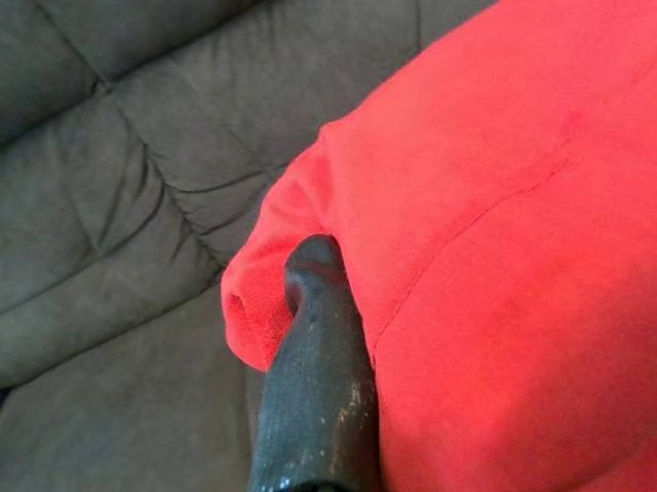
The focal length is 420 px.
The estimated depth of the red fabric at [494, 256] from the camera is 2 in.
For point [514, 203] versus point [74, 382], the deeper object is point [74, 382].
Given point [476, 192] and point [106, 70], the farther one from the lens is point [106, 70].
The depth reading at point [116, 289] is 25 in.
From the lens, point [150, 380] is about 22 in away.
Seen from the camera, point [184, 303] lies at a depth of 26 in.
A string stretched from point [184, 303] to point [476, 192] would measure 26 in.
